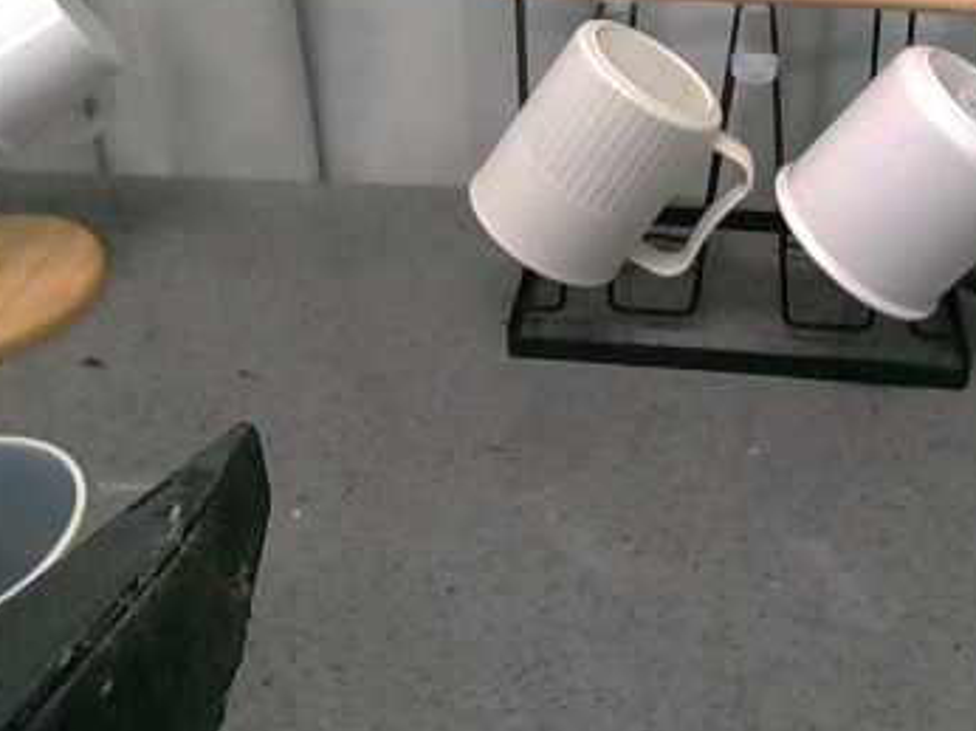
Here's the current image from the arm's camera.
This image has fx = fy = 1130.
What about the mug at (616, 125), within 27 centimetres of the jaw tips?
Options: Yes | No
No
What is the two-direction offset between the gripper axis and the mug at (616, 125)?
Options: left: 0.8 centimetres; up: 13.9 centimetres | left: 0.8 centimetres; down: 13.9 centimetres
left: 0.8 centimetres; down: 13.9 centimetres
